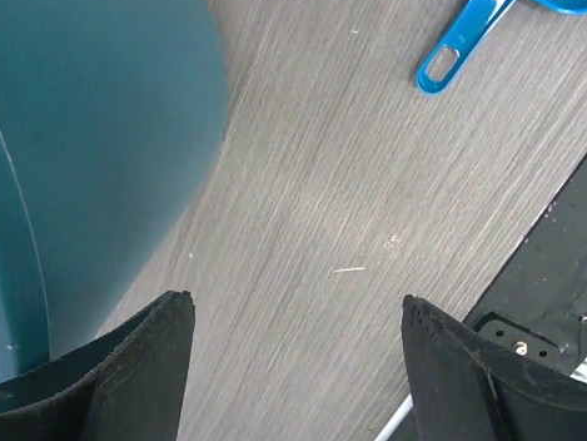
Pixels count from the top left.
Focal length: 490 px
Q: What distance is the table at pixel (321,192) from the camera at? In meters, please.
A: Estimated at 0.357 m.
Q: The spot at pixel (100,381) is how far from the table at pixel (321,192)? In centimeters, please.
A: Best guess: 28.5 cm.
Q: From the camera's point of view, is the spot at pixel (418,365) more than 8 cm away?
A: yes
